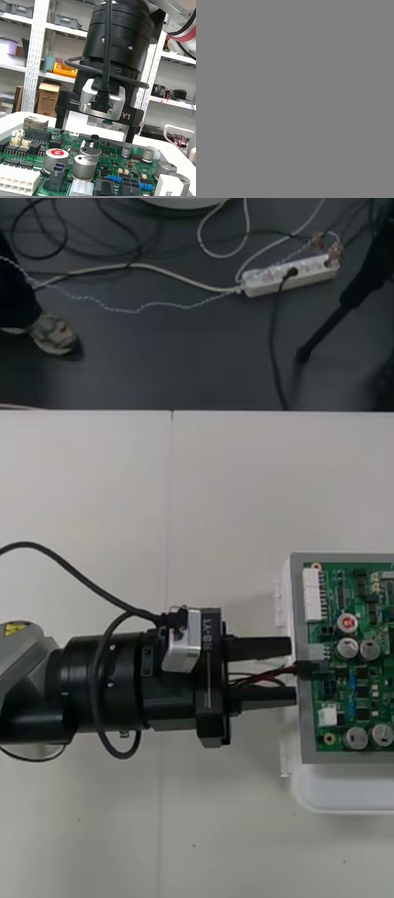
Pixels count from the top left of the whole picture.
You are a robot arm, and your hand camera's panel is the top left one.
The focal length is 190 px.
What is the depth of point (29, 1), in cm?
245.4
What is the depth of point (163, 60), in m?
2.732
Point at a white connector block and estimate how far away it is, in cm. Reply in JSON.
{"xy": [17, 181], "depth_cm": 12.0}
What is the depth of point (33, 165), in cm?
15.6
